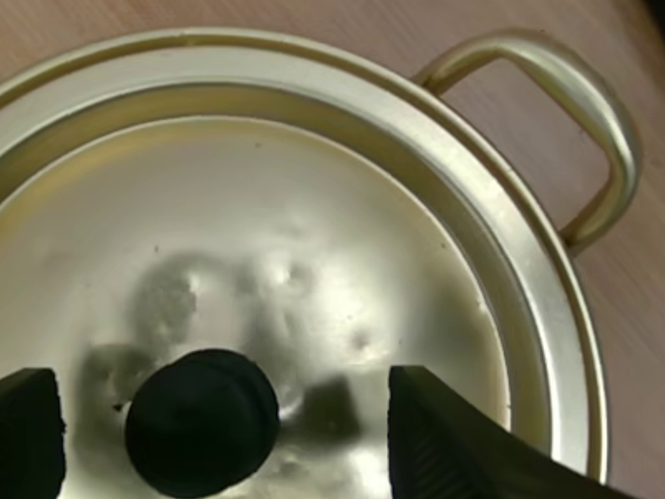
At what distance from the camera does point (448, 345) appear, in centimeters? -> 14.9
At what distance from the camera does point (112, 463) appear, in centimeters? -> 13.5
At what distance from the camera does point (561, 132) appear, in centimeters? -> 23.4
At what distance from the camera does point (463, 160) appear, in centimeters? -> 15.1
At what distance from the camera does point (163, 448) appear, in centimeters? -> 11.2
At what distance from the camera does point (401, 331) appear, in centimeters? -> 14.7
